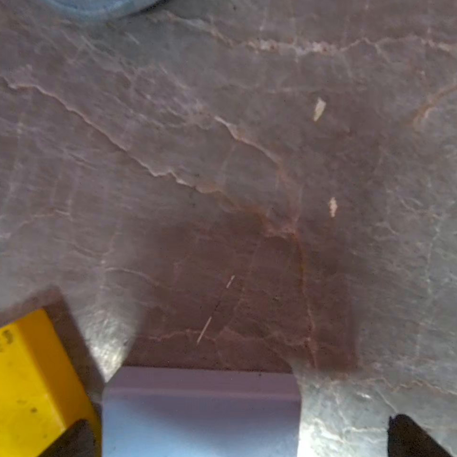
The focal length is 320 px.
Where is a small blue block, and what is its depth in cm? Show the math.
Pixel: (189, 425)
Edge pixels: (102, 423), (298, 429)
Size in pixels = sqrt((298 - 102)^2 + (429 - 423)^2) = 196 px
Real size ≈ 5.9 cm
Depth = focal length * real size / size in pixels = 320 * 5.9 / 196 = 9.6 cm
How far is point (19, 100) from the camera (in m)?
0.10
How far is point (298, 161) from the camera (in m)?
0.10
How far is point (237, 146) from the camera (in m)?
0.10
